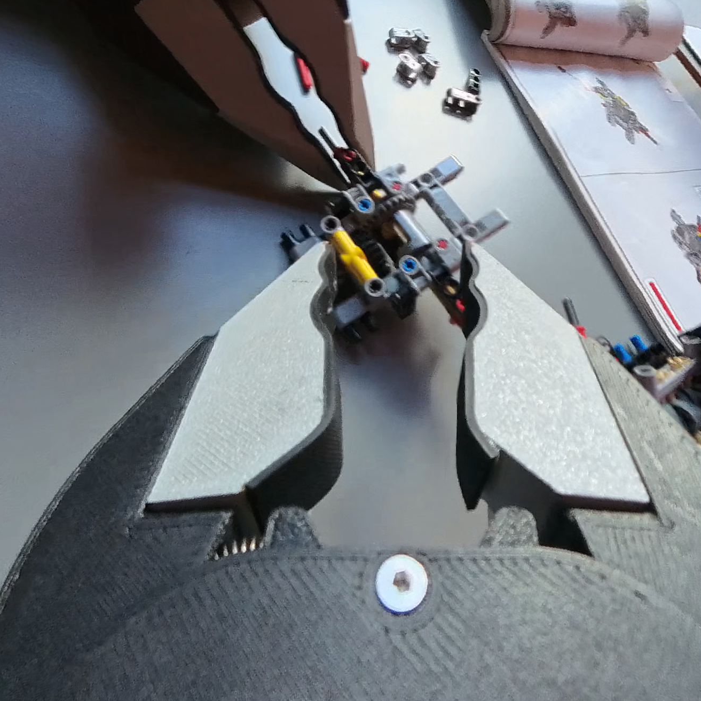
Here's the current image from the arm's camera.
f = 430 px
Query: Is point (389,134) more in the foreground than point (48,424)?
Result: no
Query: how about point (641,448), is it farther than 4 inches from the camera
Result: no
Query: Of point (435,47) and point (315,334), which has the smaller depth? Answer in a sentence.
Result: Checking point (435,47) against point (315,334), the one with less depth is point (315,334).
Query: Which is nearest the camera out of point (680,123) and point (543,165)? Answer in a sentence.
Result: Depth-wise, of point (680,123) and point (543,165), the nearer is point (543,165).
